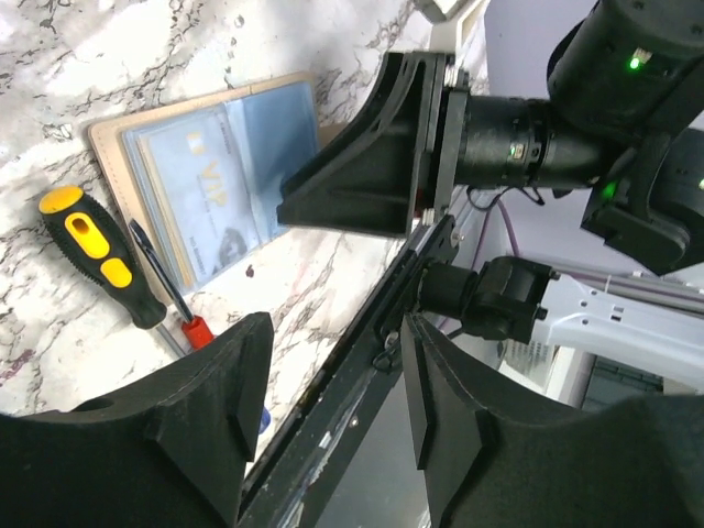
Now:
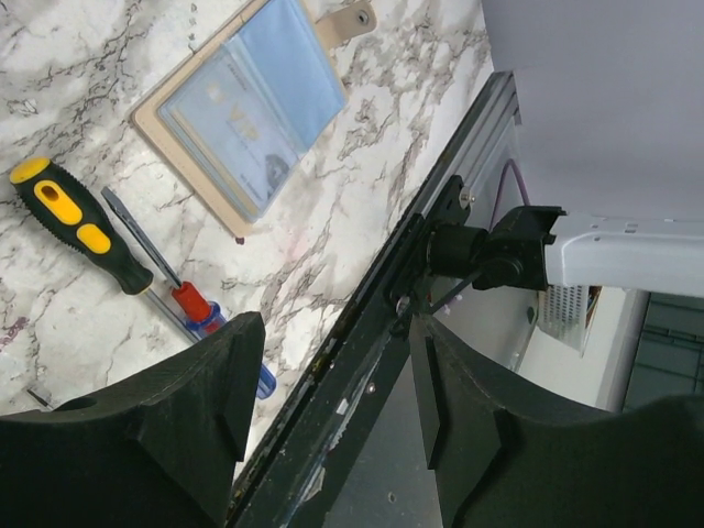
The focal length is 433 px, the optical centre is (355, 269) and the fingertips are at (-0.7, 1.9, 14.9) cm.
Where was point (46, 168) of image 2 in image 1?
[80, 200]
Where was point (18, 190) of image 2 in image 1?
[45, 219]
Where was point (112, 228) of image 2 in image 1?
[136, 263]
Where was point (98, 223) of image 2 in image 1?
[123, 258]
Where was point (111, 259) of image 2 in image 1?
[130, 293]
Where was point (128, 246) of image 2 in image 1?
[147, 281]
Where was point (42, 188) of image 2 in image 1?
[73, 220]
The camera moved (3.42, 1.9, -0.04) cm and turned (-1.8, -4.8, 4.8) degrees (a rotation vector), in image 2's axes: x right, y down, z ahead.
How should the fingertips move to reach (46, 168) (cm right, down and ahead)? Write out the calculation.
In image 1: (80, 200)
Lens distortion: small
With the camera's turn undone = (80, 200) rotated by (1.8, 4.8, -4.8) degrees = (122, 210)
Disparity in x = 122 - 46 = 76 px
Pixels from centre = 122 - 355 = -233 px
Depth = (focal length * move right - pixels from centre * move ahead) / disparity = (433 * 3.42 - (-233) * (-0.04)) / 76 = (1480.86 - 9.32) / 76 = 1471.54 / 76 = 19.4 cm
Right of the camera ≈ -14.1 cm
Down from the camera ≈ -4.6 cm
Offset = (right, down, depth) - fingertips = (-14.1, -4.6, 19.4) - (-0.7, 1.9, 14.9) = (-13.4, -6.5, 4.5) cm
Between the fingers? no
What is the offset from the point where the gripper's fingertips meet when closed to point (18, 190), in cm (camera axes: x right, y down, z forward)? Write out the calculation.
In image 1: (45, 219)
Lens distortion: small
With the camera's turn undone = (45, 219) rotated by (1.8, 4.8, -4.8) degrees = (93, 232)
Disparity in x = 93 - 18 = 75 px
Pixels from centre = 93 - 355 = -262 px
Depth = (focal length * move right - pixels from centre * move ahead) / disparity = (433 * 3.42 - (-262) * (-0.04)) / 75 = (1480.86 - 10.48) / 75 = 1470.38 / 75 = 19.6 cm
Right of the camera ≈ -15.5 cm
Down from the camera ≈ -3.6 cm
Offset = (right, down, depth) - fingertips = (-15.5, -3.6, 19.6) - (-0.7, 1.9, 14.9) = (-14.8, -5.5, 4.7) cm
Between the fingers? no
